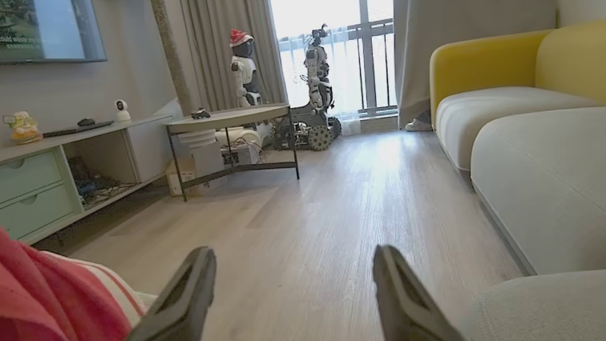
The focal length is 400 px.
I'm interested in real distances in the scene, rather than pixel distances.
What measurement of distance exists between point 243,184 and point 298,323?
1.630m

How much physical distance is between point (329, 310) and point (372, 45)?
322.9cm

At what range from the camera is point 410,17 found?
3.389 meters

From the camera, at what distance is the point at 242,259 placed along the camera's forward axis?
4.839 ft

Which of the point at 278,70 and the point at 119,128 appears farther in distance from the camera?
the point at 278,70

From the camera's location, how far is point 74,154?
2230 mm

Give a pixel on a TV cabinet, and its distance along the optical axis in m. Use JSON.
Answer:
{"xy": [19, 186], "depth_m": 1.551}

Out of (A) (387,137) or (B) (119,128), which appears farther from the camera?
(A) (387,137)

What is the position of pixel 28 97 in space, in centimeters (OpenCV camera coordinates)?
(-140.3, -37.5, 200.7)

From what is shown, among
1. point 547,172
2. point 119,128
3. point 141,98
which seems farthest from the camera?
point 141,98

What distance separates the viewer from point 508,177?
1149 mm

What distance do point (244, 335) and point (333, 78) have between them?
317.1cm

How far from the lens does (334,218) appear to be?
1.752 m

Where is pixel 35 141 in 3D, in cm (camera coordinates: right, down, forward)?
(-129.1, -14.1, 188.9)

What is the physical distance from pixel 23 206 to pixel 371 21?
3219 mm

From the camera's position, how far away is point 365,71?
12.761 feet

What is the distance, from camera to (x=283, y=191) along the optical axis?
7.535 feet

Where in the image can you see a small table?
[232, 119]

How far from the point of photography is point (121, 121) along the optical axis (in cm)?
244.1
